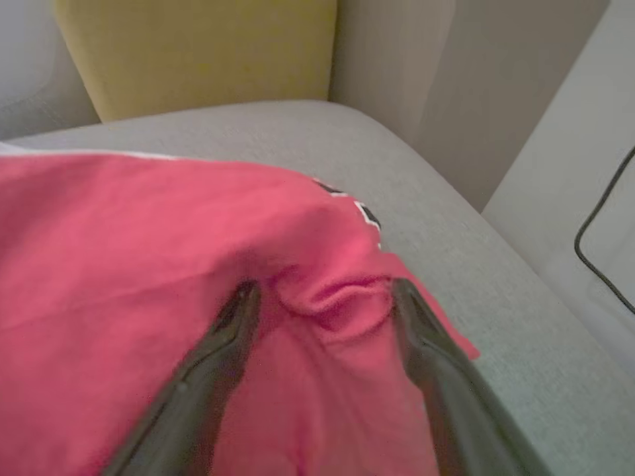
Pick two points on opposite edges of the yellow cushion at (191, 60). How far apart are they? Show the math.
True size: about 29.5 cm
Opposite edges: (74, 60), (331, 60)
Size in the image = 331 - 74 = 257 px
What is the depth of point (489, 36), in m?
0.315
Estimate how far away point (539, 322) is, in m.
0.182
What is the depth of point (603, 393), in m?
0.161
